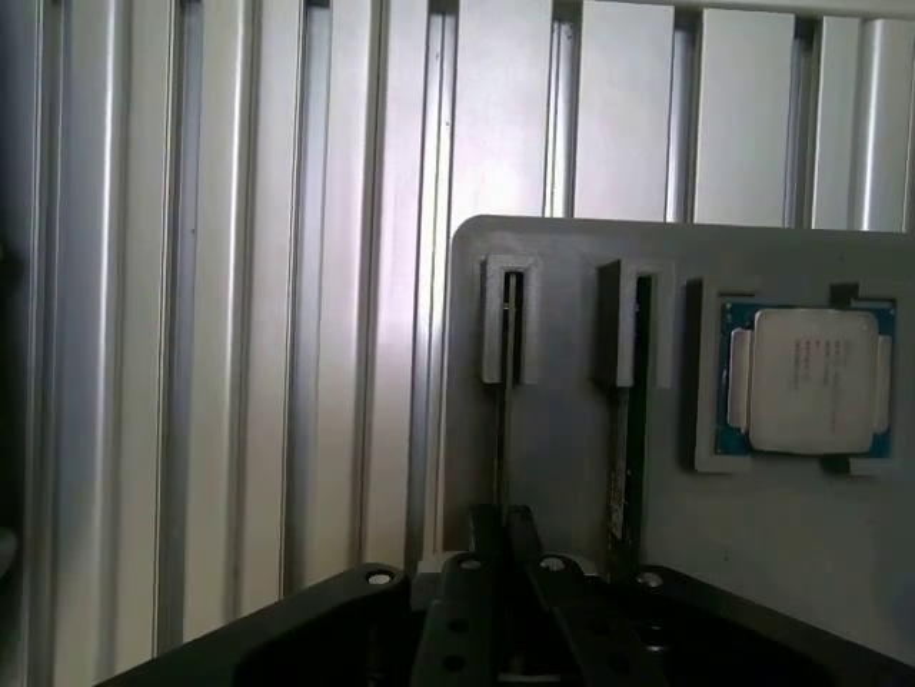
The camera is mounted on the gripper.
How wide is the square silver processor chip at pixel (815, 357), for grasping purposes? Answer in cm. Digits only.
3.8
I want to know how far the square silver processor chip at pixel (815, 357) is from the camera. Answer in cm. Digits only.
16.2
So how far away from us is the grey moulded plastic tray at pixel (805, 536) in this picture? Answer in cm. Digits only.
17.7
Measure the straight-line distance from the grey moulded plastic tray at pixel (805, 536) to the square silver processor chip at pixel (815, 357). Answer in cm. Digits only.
5.9
